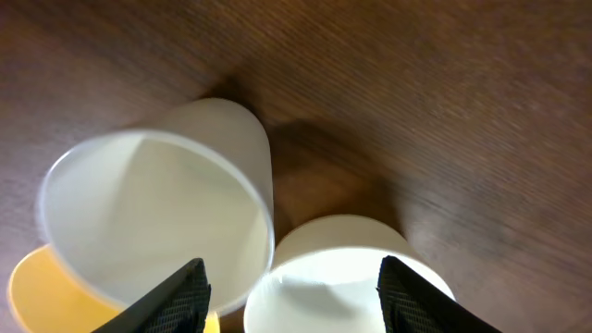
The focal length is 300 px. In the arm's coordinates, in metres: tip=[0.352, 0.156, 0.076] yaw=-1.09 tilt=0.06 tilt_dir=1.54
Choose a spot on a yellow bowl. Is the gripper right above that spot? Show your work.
Yellow bowl: pixel (54, 306)
Going straight down, the gripper lands at: (303, 163)
Offset right in the image ≈ -0.151 m
Offset up in the image ≈ -0.086 m
Image right, in the arm's axes = (cos(yaw), sin(yaw)) = (cos(-1.09), sin(-1.09)) = (0.462, -0.887)
Image up, in the arm's axes = (-sin(yaw), cos(yaw)) = (0.887, 0.462)
Move = offset right × image right + offset up × image up = -0.151 × (0.462, -0.887) + (-0.086) × (0.887, 0.462) = (-0.146, 0.094) m
Target = tip + move = (0.352, 0.156) + (-0.146, 0.094) = (0.206, 0.250) m
Distance to move = √((-0.146)² + 0.094²) = 0.174 m
Lined up (within 0.02 m)? 0.174 ≥ 0.02, so no
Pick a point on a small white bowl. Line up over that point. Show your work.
Small white bowl: pixel (315, 296)
Going straight down, the gripper lands at: (303, 163)
Offset right in the image ≈ 0.011 m
Offset up in the image ≈ -0.106 m
Image right, in the arm's axes = (cos(yaw), sin(yaw)) = (cos(-1.09), sin(-1.09)) = (0.462, -0.887)
Image up, in the arm's axes = (-sin(yaw), cos(yaw)) = (0.887, 0.462)
Move = offset right × image right + offset up × image up = 0.011 × (0.462, -0.887) + (-0.106) × (0.887, 0.462) = (-0.089, -0.059) m
Target = tip + move = (0.352, 0.156) + (-0.089, -0.059) = (0.263, 0.097) m
Distance to move = √((-0.089)² + (-0.059)²) = 0.107 m
Already lined up (within 0.02 m)? 0.107 ≥ 0.02, so no
